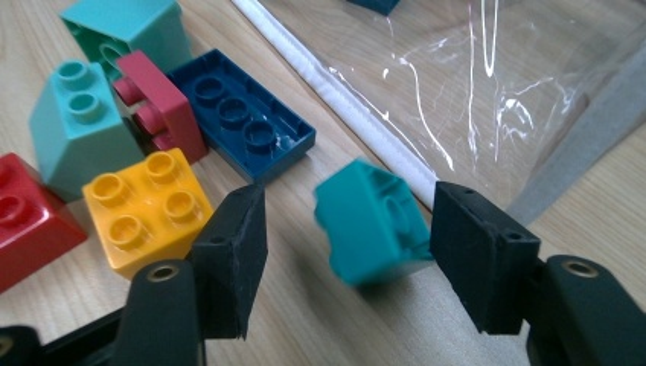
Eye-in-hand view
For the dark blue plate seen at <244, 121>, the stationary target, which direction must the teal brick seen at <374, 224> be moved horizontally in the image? left
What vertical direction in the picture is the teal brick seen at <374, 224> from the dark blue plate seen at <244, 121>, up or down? down
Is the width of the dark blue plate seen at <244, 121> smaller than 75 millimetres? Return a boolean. true
